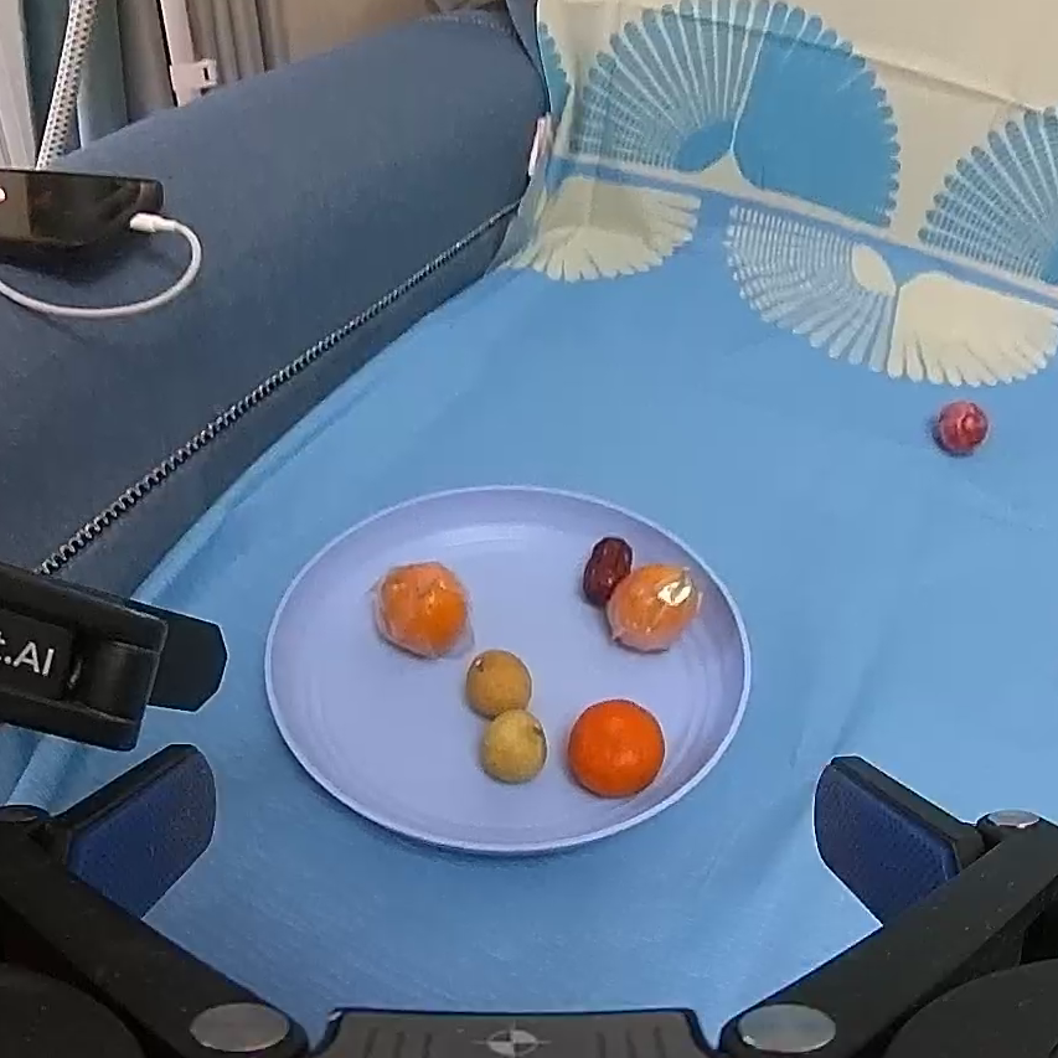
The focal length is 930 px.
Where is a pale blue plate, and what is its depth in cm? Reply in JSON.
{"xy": [388, 790], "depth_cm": 34.2}
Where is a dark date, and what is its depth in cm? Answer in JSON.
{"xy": [605, 569], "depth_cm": 41.0}
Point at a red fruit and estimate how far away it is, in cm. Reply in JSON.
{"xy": [961, 427], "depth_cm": 48.9}
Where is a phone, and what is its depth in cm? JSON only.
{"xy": [16, 210], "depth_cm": 37.6}
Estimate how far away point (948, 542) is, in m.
0.447
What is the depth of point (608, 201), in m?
0.703
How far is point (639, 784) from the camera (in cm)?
33.0
